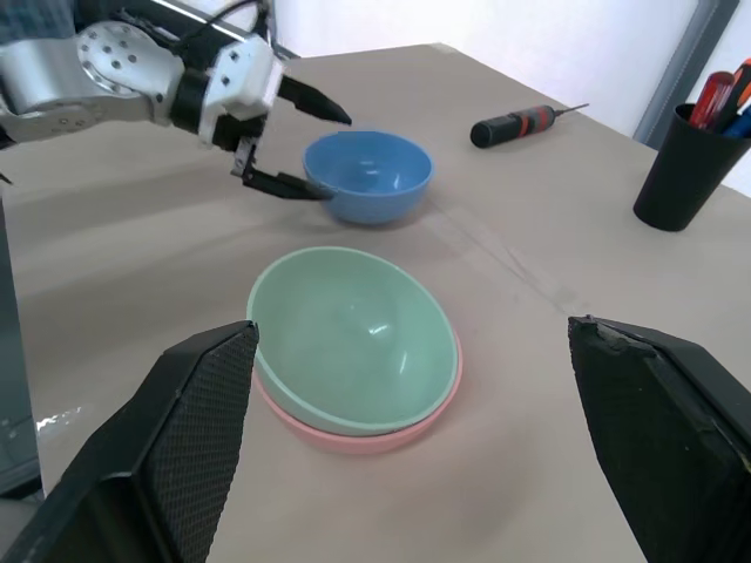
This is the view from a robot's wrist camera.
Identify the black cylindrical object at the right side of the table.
It is a black cup holding pens or similar tools.
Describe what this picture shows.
Two robot grippers are over a table, one near a blue bowl and the other, in the foreground, facing a green bowl stacked in a pink one, with a screwdriver and a black cup of pens or tools behind them.
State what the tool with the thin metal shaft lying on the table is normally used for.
It is normally used for turning screws.
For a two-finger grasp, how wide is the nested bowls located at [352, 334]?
about 13.7 cm
